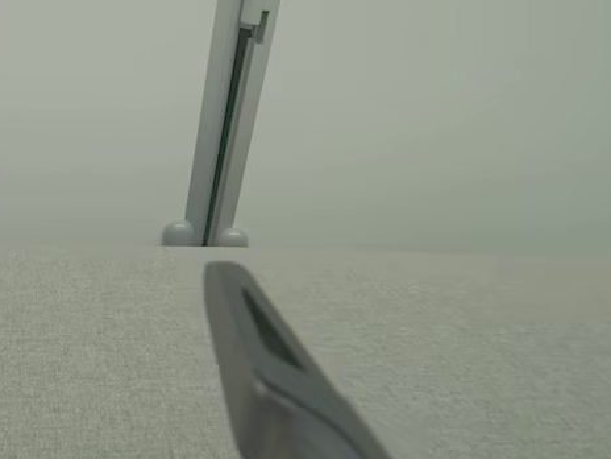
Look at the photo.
**Quick one: depth of point (270, 71)? A rough figure will do. Write numbers in words.**
seven hundred sixty-nine millimetres

**Point (102, 425) vs point (428, 185), which is nearer the lens?**
point (102, 425)

**depth from camera for point (128, 281)
A rough figure will do. Write numbers in words.**
four hundred twenty-four millimetres

**Depth reading at point (165, 215)? A rough figure will do. Write numbers in words.**
eight hundred fifteen millimetres

**What distance is point (335, 220) from the camera at? A rough figure will do. Write numbers in words.**
eight hundred ninety millimetres

**How distant is point (128, 281) from point (102, 425)? A rough figure will do. Write numbers in words.**
one hundred forty-eight millimetres

